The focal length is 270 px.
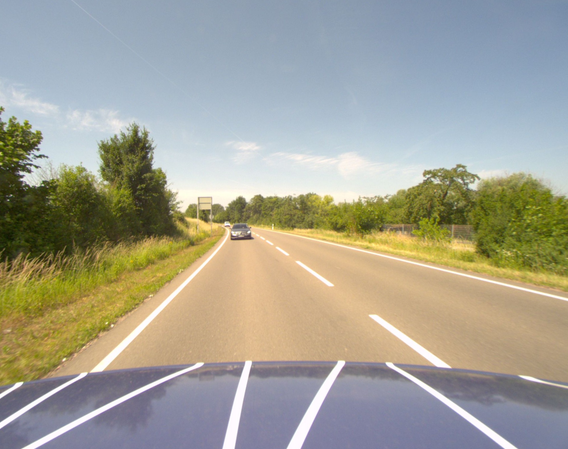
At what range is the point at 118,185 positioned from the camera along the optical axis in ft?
49.0

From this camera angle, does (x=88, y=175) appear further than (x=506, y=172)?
No

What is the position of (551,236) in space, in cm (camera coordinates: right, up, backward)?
(827, -37, -986)

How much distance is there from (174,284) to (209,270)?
2.07 meters

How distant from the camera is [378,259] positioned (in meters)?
11.3

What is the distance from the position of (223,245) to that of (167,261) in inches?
289

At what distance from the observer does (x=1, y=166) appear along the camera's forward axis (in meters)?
5.81

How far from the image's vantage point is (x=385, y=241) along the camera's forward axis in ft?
66.2

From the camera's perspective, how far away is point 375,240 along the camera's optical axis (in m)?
18.7

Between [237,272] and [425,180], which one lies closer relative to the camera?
[237,272]

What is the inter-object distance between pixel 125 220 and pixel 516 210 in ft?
57.6

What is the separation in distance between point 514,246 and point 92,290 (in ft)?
42.1

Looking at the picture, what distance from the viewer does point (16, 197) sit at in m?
6.96

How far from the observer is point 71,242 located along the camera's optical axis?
9.30 m

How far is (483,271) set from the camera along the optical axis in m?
8.92

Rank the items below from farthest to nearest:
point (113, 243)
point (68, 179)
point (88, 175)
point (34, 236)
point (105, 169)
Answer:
1. point (105, 169)
2. point (113, 243)
3. point (88, 175)
4. point (68, 179)
5. point (34, 236)

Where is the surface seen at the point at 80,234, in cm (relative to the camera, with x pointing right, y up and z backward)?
(-862, -44, -1049)

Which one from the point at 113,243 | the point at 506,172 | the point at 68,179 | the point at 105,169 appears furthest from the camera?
the point at 506,172

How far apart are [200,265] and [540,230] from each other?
37.8 ft

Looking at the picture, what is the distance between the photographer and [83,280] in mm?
6648

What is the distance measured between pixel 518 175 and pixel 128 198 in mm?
66105

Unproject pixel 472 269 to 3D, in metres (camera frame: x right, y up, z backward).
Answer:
(5.49, -1.34, -8.99)

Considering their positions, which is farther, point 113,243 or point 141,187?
point 141,187
